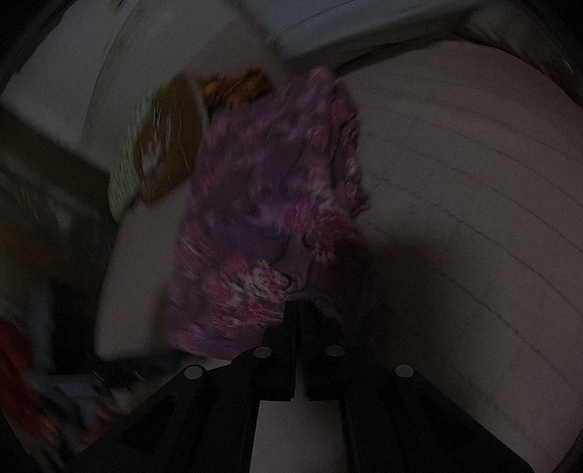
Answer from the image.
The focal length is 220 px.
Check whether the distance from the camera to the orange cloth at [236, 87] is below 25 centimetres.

nope

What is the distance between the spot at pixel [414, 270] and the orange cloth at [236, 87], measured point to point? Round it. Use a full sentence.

In the real scene, the spot at pixel [414, 270] and the orange cloth at [236, 87] are separated by 44 centimetres, point to point.

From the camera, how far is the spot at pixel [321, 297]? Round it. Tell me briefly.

The spot at pixel [321, 297] sits 11 centimetres from the camera.

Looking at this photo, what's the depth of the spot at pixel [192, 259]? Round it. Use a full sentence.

The camera is separated from the spot at pixel [192, 259] by 17 centimetres.

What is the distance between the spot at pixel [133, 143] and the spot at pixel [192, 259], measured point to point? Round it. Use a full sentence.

The distance separating the spot at pixel [133, 143] and the spot at pixel [192, 259] is roughly 63 centimetres.

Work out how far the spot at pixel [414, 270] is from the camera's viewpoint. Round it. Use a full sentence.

The spot at pixel [414, 270] has a depth from the camera of 11 centimetres.

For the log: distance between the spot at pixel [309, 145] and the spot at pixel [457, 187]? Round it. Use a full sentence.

Going straight from the spot at pixel [309, 145] to the spot at pixel [457, 187] covers 10 centimetres.

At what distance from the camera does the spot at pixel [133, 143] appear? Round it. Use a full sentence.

The image puts the spot at pixel [133, 143] at a depth of 50 centimetres.

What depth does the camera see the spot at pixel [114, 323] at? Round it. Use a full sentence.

The image puts the spot at pixel [114, 323] at a depth of 37 centimetres.

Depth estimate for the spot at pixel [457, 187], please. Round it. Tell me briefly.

The depth of the spot at pixel [457, 187] is 11 centimetres.

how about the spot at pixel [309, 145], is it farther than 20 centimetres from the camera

nope

